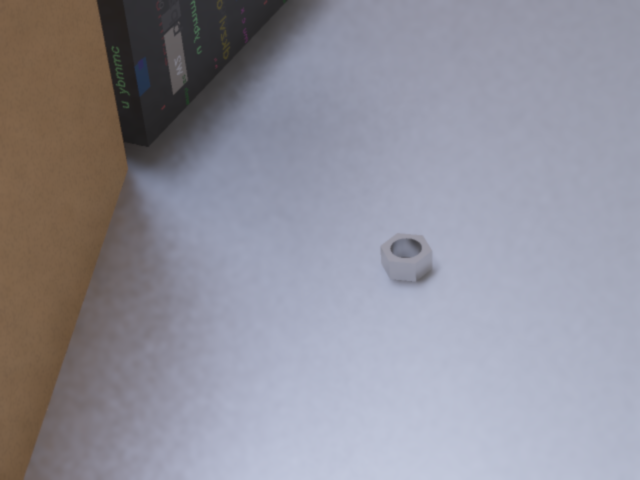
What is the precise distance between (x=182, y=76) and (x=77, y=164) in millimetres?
84

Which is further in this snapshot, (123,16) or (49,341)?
(123,16)

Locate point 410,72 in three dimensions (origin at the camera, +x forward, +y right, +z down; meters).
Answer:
(0.468, 0.031, -0.058)

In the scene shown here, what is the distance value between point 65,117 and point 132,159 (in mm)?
72

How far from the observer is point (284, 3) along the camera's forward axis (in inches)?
20.09

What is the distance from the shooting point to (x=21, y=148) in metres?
0.329

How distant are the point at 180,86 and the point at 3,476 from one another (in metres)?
0.173

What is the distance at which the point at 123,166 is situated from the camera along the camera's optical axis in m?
0.427

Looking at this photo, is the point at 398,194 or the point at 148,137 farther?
the point at 148,137

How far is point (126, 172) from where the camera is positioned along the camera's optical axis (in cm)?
43.1

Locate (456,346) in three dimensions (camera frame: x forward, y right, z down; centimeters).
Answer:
(35.8, 3.6, 2.8)

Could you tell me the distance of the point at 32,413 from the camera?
33.8 cm

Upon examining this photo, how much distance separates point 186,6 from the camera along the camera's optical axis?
443 millimetres

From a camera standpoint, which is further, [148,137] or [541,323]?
[148,137]

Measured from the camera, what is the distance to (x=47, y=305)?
0.350 m

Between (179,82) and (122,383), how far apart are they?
0.428ft

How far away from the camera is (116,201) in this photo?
16.49 inches
